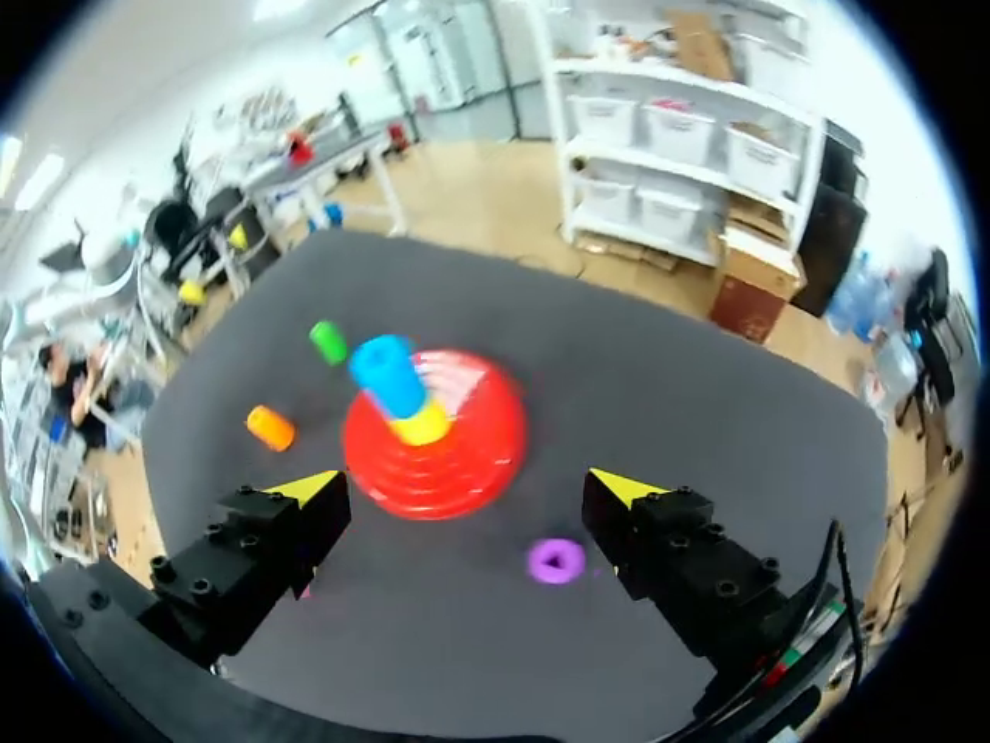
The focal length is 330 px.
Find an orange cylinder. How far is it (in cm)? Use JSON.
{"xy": [266, 424], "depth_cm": 30.3}
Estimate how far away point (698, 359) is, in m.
0.295
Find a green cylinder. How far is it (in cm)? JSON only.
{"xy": [328, 339], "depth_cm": 36.9}
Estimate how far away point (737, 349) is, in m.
0.290
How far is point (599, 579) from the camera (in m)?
0.203
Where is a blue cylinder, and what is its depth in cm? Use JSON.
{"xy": [382, 370], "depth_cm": 21.1}
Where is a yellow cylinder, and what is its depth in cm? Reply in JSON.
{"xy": [427, 426], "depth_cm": 26.4}
